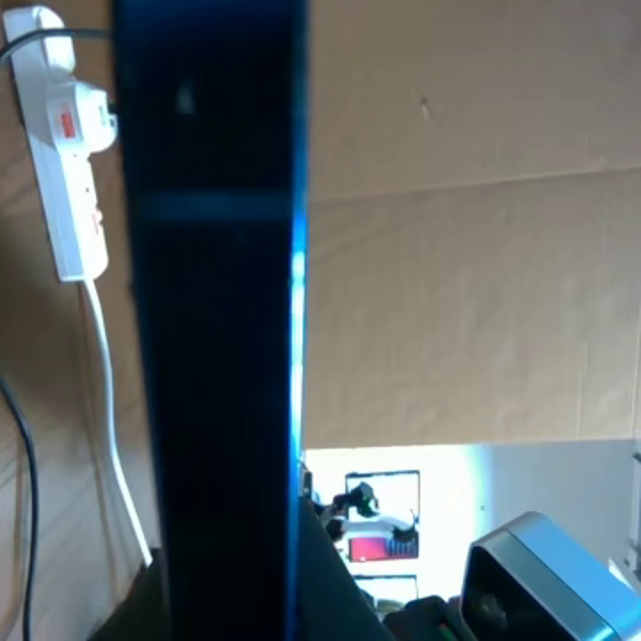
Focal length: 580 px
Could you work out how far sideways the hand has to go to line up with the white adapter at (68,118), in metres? Roughly 0.139 metres to the left.
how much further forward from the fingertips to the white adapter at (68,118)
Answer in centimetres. Approximately 37.4 centimetres.
